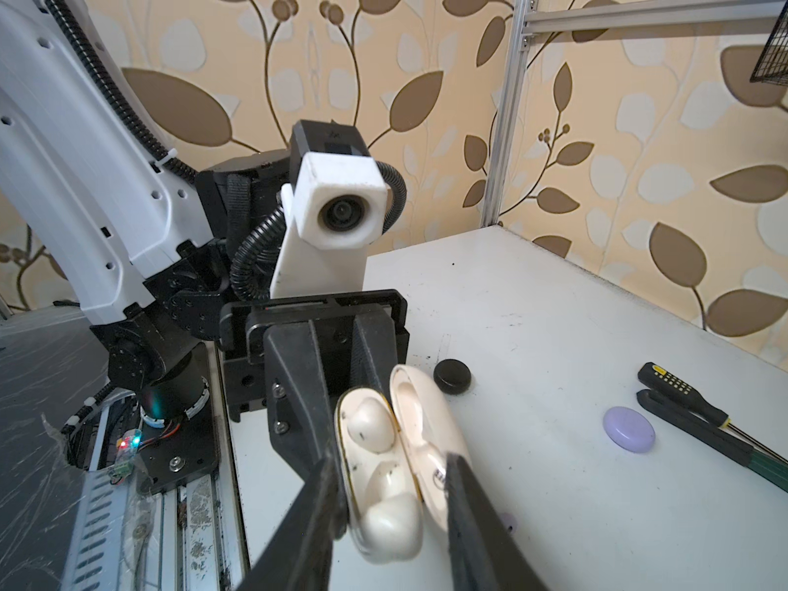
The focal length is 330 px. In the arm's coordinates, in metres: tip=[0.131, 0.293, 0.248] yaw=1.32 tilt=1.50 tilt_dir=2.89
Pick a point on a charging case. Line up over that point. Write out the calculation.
Charging case: pixel (393, 478)
Where the gripper would land: (385, 514)
Gap right in the image ≈ 0.003 m
Gap up in the image ≈ 0.011 m
Image right, in the arm's axes = (cos(yaw), sin(yaw)) = (cos(1.32), sin(1.32)) = (0.248, 0.969)
Image up, in the arm's axes = (-sin(yaw), cos(yaw)) = (-0.969, 0.248)
Move = gap right · image right + gap up · image up = 0.003 · (0.248, 0.969) + 0.011 · (-0.969, 0.248) = (-0.010, 0.006) m
New position = tip + move = (0.131, 0.293) + (-0.010, 0.006) = (0.121, 0.299) m
Length of the move = √((-0.010)² + 0.006²) = 0.012 m
Lined up before moving (within 0.02 m)? 0.012 < 0.02, so yes
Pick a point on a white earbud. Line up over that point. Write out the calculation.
White earbud: pixel (370, 427)
Where the gripper would land: (385, 514)
Gap right in the image ≈ -0.006 m
Gap up in the image ≈ 0.022 m
Image right, in the arm's axes = (cos(yaw), sin(yaw)) = (cos(1.32), sin(1.32)) = (0.248, 0.969)
Image up, in the arm's axes = (-sin(yaw), cos(yaw)) = (-0.969, 0.248)
Move = gap right · image right + gap up · image up = -0.006 · (0.248, 0.969) + 0.022 · (-0.969, 0.248) = (-0.023, 0.000) m
New position = tip + move = (0.131, 0.293) + (-0.023, 0.000) = (0.108, 0.293) m
Length of the move = √((-0.023)² + 0.000²) = 0.023 m
Lined up before moving (within 0.02 m)? 0.023 ≥ 0.02, so no
